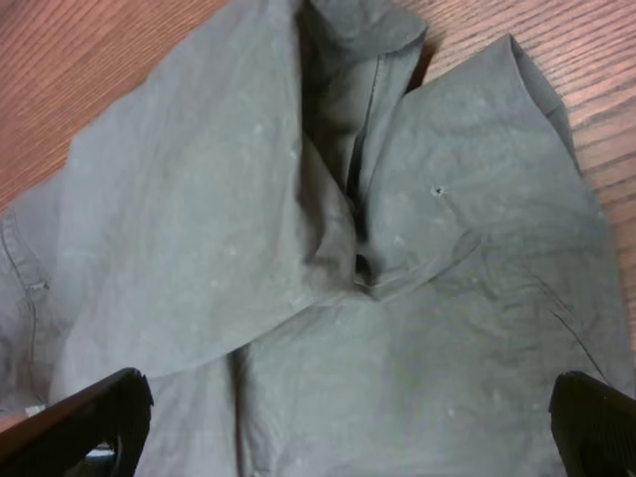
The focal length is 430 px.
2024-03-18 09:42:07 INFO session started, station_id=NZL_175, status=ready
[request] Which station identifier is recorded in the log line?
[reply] The recorded station identifier is NZL_175.
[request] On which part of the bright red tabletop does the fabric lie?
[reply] The tabletop is brown, not bright red.
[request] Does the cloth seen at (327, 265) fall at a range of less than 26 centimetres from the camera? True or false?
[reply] True
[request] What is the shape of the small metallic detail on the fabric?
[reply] The small metallic detail is round.
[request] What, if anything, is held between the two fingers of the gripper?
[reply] Nothing is visibly held between the gripper's fingers.
